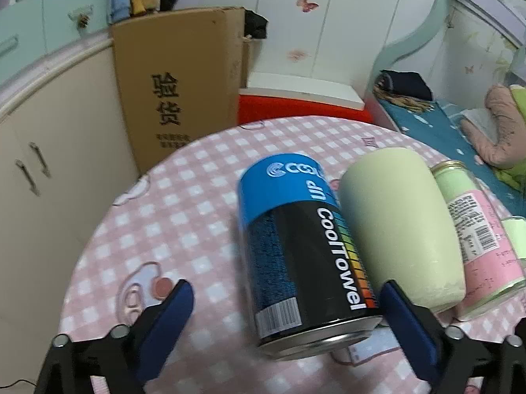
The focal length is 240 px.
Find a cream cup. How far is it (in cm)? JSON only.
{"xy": [399, 227], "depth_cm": 12.6}
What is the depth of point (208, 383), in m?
0.114
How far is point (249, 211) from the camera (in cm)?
13.8
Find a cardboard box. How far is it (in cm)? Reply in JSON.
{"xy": [174, 89], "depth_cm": 72.1}
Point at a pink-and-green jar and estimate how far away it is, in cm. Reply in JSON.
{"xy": [477, 235], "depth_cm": 14.0}
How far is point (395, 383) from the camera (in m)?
0.123
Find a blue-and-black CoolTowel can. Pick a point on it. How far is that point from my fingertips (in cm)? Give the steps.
Where the fingertips would meet: at (284, 279), depth: about 13.1 cm
Blue-and-black CoolTowel can: at (305, 254), depth: about 10.7 cm
Ahead = object depth - fingertip depth = 10.7 - 13.1 = -2.4 cm
Right of the fingertips: about 0.9 cm
Down from the fingertips: about -1.7 cm
Straight-line distance = sqrt(ahead^2 + right^2 + down^2) = sqrt((-2.4)^2 + 0.9^2 + (-1.7)^2) = 3.1 cm
